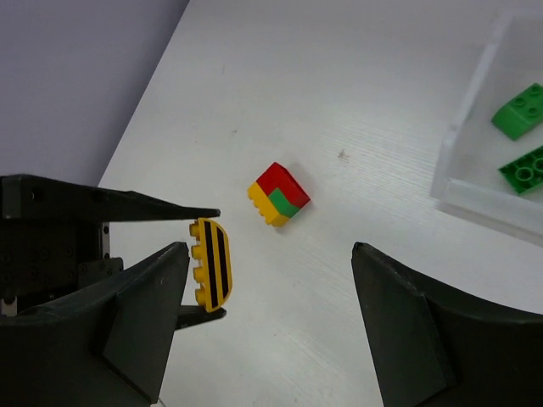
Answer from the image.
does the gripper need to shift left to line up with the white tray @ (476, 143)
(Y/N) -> N
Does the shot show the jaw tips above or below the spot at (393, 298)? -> The jaw tips appear above the spot at (393, 298) in the shot.
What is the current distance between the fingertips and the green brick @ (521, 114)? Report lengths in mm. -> The green brick @ (521, 114) is 321 mm away.
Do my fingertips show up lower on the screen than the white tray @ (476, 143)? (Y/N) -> Y.
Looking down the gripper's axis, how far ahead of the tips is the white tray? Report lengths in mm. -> 200 mm in the pointing direction.
